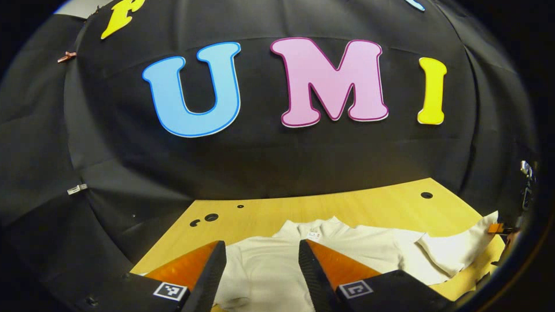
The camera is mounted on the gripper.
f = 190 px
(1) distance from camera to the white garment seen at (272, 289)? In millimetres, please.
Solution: The white garment seen at (272, 289) sits about 287 millimetres away.
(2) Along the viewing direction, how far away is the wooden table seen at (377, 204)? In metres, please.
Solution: Somewhere near 0.566 metres.
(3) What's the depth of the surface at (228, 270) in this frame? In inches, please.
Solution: Close to 13.4 inches.
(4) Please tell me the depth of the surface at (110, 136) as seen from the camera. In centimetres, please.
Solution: 51.1 centimetres, roughly.
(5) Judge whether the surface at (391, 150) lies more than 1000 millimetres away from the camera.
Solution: no
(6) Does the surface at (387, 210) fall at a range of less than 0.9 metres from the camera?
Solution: yes
